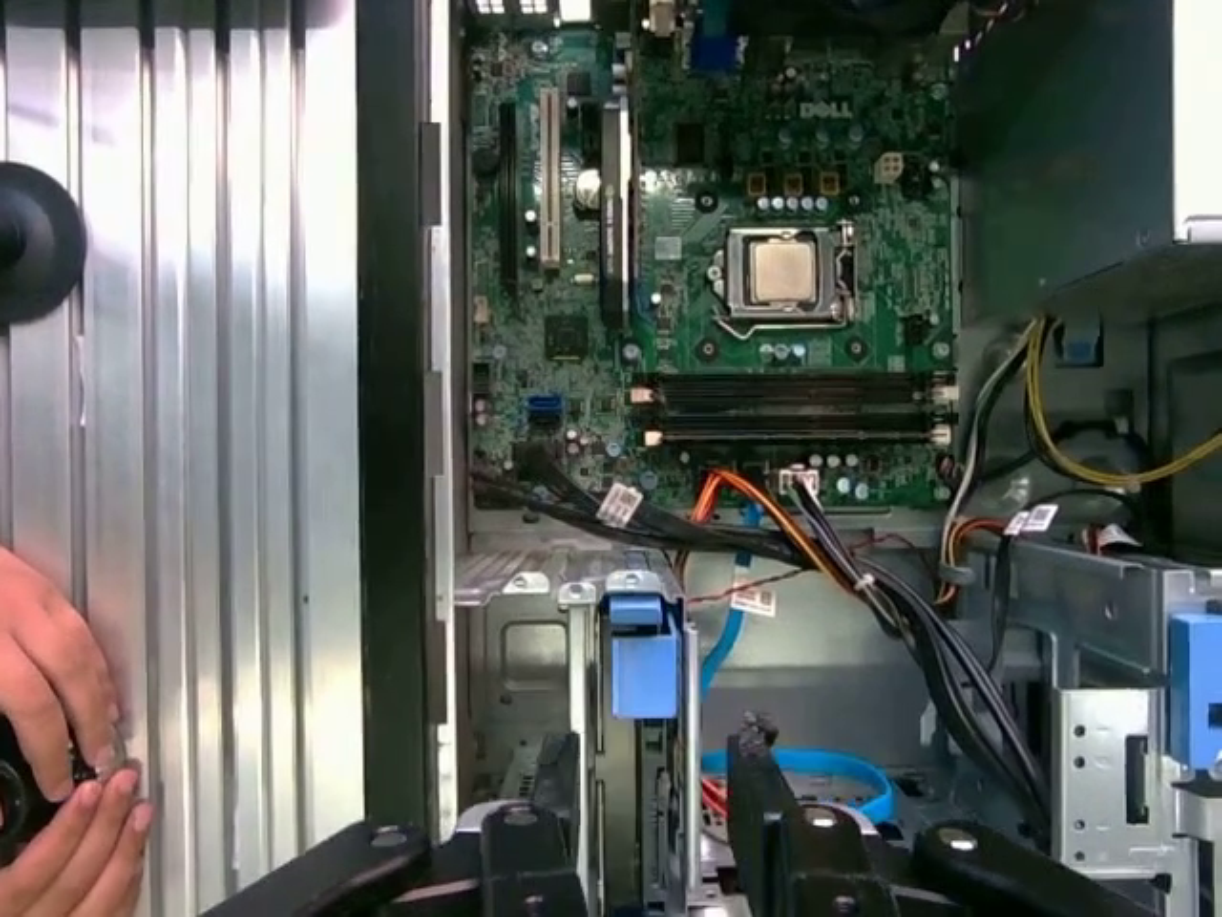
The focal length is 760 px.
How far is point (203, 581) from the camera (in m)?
0.401
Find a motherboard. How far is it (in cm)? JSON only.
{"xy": [715, 262], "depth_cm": 37.8}
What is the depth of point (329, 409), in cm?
40.0
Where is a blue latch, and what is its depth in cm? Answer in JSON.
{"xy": [1194, 648], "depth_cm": 22.9}
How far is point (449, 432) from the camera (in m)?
0.232
